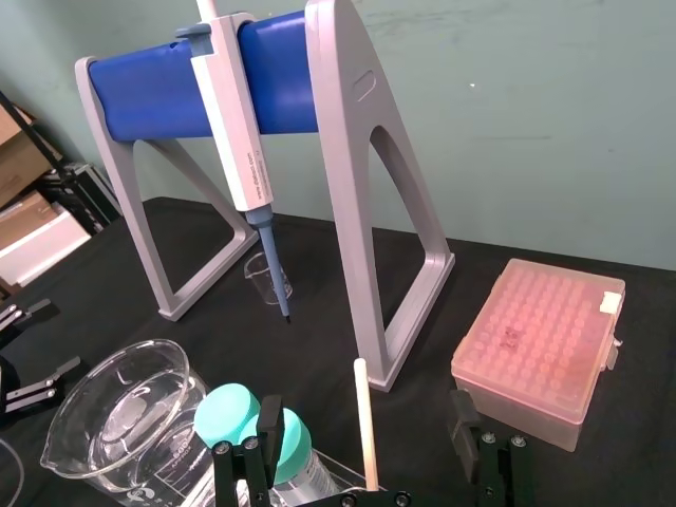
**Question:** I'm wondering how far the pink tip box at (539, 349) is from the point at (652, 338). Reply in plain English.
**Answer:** Around 108mm, point to point.

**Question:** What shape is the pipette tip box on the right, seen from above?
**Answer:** Rectangular

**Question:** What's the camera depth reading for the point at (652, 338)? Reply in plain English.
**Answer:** 312mm, roughly.

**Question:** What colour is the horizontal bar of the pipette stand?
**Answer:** Blue

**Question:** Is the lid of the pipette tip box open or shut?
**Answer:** Shut

